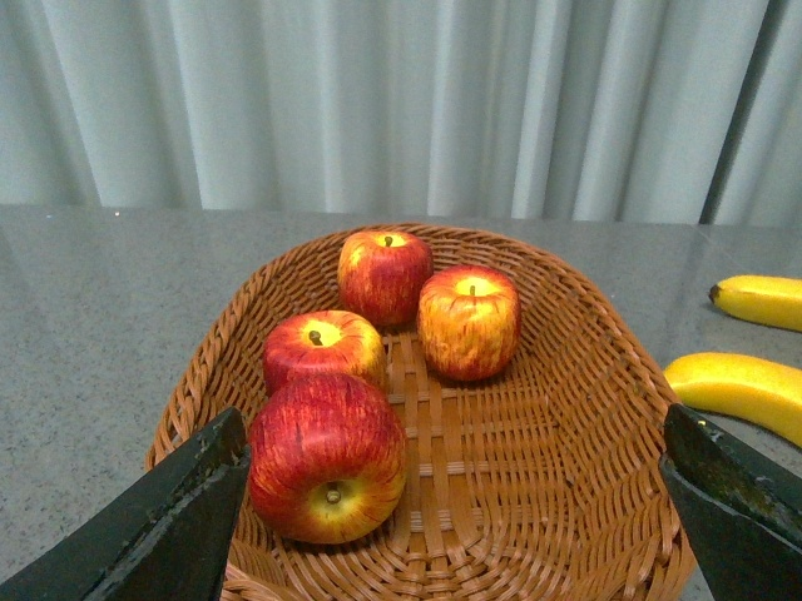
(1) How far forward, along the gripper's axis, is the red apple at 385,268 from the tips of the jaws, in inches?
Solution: 9.1 in
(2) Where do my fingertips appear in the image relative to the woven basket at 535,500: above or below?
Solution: above
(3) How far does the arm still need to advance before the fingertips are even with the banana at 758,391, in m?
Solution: 0.161 m
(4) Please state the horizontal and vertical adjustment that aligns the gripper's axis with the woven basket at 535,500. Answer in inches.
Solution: right 2.4 in and down 5.6 in
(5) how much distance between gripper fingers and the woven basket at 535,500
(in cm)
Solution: 18.0 cm
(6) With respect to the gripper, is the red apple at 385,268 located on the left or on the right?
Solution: left
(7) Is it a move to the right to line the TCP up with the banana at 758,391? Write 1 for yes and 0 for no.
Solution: 1
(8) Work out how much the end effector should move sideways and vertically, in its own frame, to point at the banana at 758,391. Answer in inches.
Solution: right 8.3 in and down 5.0 in
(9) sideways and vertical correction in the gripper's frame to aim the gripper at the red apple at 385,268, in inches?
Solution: left 0.7 in and down 3.1 in
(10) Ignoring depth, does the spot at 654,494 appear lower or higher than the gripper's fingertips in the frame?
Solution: lower
